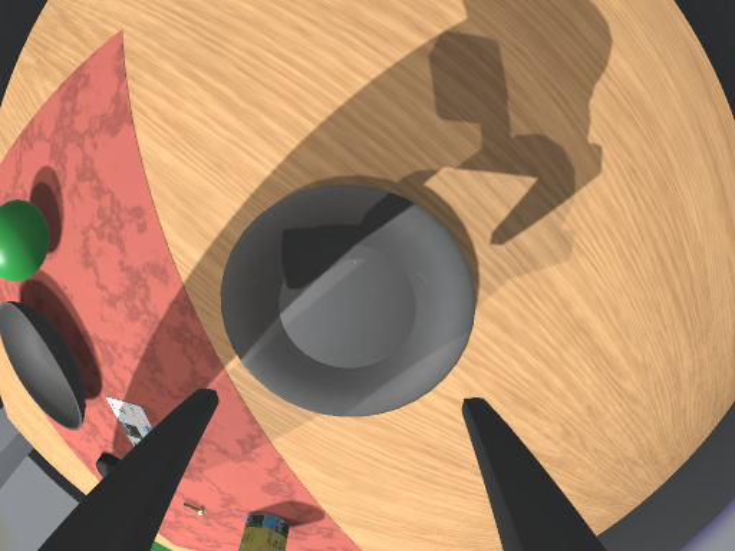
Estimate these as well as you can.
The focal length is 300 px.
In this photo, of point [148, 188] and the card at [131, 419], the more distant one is the card at [131, 419].
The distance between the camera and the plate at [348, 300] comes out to 17.5 cm.
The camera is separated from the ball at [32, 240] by 12.6 cm.
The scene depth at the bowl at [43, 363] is 19.7 cm.
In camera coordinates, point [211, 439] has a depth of 22.3 cm.
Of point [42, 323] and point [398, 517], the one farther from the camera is point [398, 517].
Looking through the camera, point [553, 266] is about 17.4 cm away.
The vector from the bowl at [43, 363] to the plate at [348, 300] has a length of 37.6 cm.
